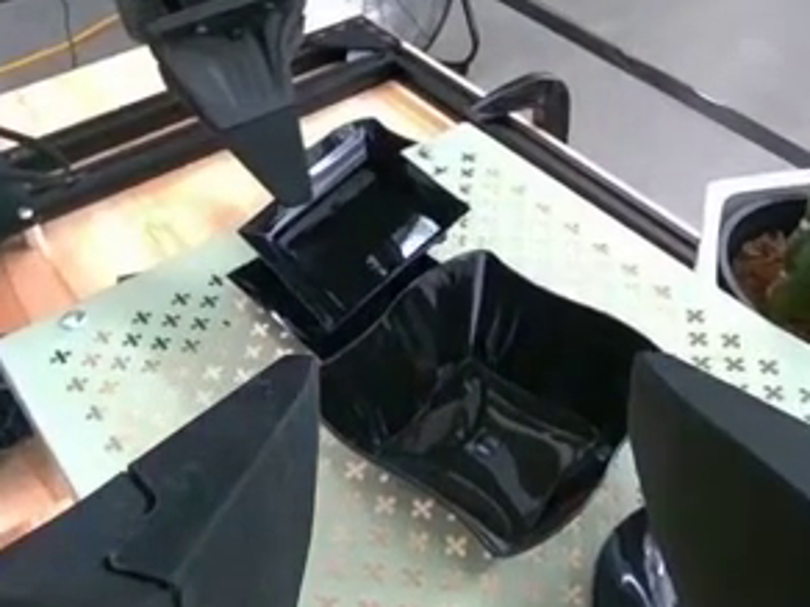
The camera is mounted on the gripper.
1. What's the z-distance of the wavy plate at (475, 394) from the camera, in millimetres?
The camera is 291 millimetres from the wavy plate at (475, 394).
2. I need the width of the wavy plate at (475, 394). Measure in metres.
Approximately 0.087 metres.
